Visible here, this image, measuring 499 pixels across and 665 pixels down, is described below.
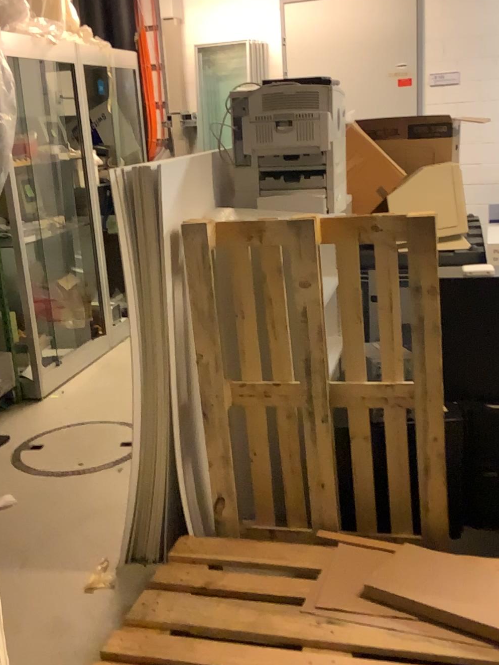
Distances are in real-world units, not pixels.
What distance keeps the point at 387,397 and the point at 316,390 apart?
25 cm

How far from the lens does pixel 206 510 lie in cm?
282

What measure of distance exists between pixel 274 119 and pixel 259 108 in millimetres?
75

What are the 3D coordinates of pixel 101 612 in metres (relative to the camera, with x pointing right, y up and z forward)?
(-0.47, -0.89, 2.57)

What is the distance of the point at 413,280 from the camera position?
98.7 inches

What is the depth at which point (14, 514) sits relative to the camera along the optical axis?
10.8 ft

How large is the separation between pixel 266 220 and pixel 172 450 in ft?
2.84

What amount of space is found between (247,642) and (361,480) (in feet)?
2.51

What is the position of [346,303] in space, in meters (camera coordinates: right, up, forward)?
(0.30, 0.09, 2.52)

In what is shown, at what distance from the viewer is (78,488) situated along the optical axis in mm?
3445

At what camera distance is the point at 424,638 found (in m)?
2.12

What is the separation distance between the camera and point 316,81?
118 inches

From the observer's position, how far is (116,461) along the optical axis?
368cm

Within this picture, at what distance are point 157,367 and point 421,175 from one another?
182cm

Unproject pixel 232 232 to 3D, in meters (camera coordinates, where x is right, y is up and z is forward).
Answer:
(-0.05, 0.33, 2.64)

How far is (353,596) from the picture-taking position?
2.31 meters

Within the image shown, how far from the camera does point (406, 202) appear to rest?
3810 millimetres
